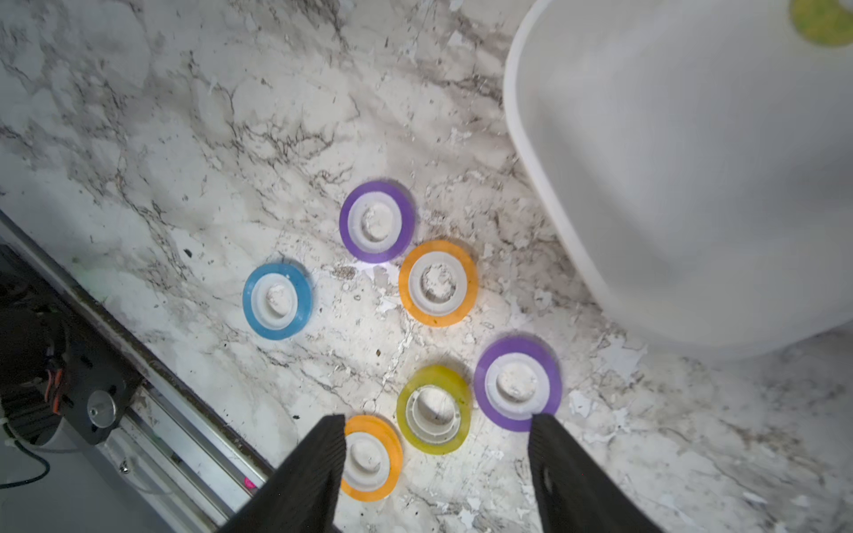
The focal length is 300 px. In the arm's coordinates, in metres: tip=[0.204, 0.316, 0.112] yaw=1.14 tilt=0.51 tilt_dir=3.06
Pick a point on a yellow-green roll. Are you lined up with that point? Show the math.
Yellow-green roll: at (433, 410)
Where the gripper would land: (460, 346)
Error right in the picture ≈ -0.019 m
Error up in the picture ≈ -0.043 m
Picture right, in the arm's axes = (cos(yaw), sin(yaw)) = (cos(1.14), sin(1.14)) = (0.418, 0.909)
Picture up, in the arm's axes = (-sin(yaw), cos(yaw)) = (-0.909, 0.418)
Move = error right · picture right + error up · picture up = -0.019 · (0.418, 0.909) + (-0.043) · (-0.909, 0.418) = (0.031, -0.035) m
Goal = tip + move = (0.204, 0.316) + (0.031, -0.035) = (0.235, 0.281) m
Length of the move = √(0.031² + (-0.035)²) = 0.047 m
Lined up (within 0.02 m)? 0.047 ≥ 0.02, so no
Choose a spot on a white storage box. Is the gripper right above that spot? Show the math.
White storage box: at (521, 138)
Where the gripper would land: (460, 346)
Error right in the picture ≈ 0.031 m
Error up in the picture ≈ 0.102 m
Picture right, in the arm's axes = (cos(yaw), sin(yaw)) = (cos(1.14), sin(1.14)) = (0.418, 0.909)
Picture up, in the arm's axes = (-sin(yaw), cos(yaw)) = (-0.909, 0.418)
Move = error right · picture right + error up · picture up = 0.031 · (0.418, 0.909) + 0.102 · (-0.909, 0.418) = (-0.080, 0.071) m
Goal = tip + move = (0.204, 0.316) + (-0.080, 0.071) = (0.124, 0.387) m
Length of the move = √((-0.080)² + 0.071²) = 0.107 m
Lined up (within 0.02 m)? 0.107 ≥ 0.02, so no
